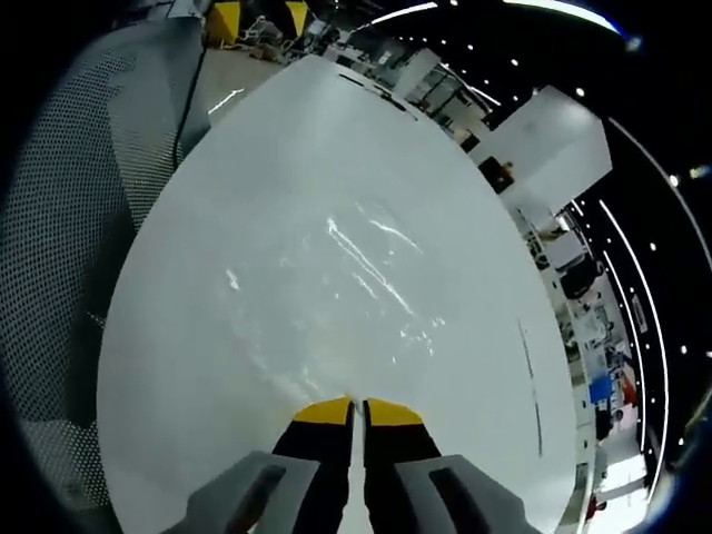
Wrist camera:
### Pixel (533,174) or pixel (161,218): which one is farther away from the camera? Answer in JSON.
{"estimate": "pixel (533,174)"}

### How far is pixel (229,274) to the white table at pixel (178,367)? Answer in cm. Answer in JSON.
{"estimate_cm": 7.2}

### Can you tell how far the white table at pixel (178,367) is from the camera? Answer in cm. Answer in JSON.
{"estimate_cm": 10.0}

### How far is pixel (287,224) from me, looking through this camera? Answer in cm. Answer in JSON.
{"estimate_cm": 19.3}

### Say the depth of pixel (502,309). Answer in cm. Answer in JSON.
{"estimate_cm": 37.1}

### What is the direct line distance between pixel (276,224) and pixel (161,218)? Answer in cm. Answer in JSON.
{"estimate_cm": 9.8}

